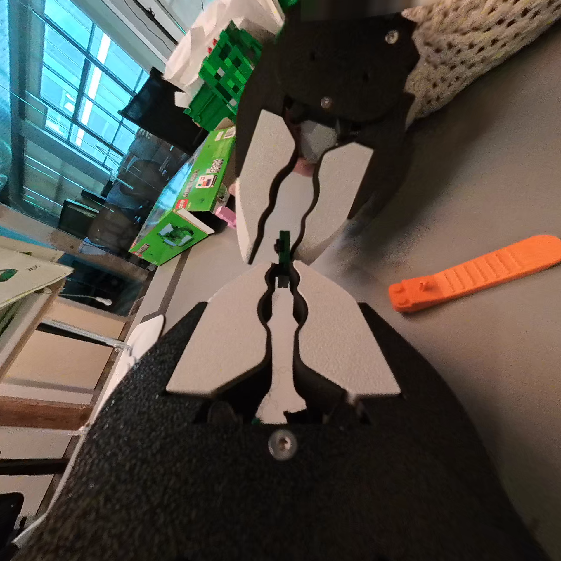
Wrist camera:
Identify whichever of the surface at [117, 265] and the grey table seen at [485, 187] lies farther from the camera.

My answer is the surface at [117, 265].

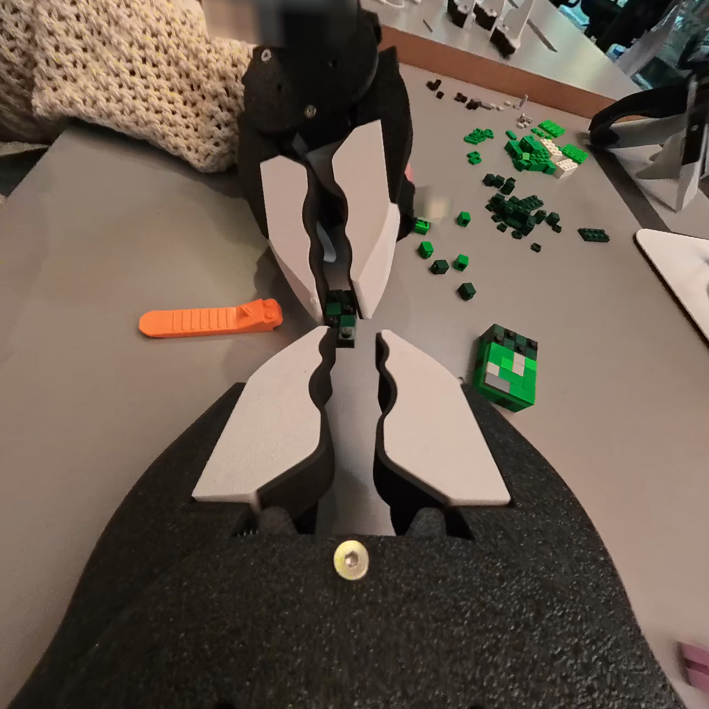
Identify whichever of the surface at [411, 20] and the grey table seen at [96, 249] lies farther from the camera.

My answer is the surface at [411, 20].

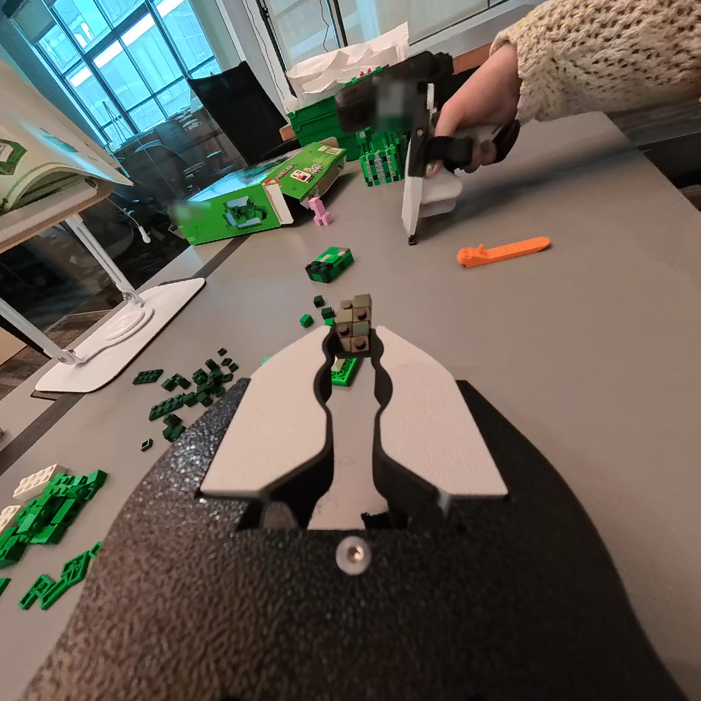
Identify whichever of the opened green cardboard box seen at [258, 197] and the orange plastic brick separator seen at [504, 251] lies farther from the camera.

My answer is the opened green cardboard box.

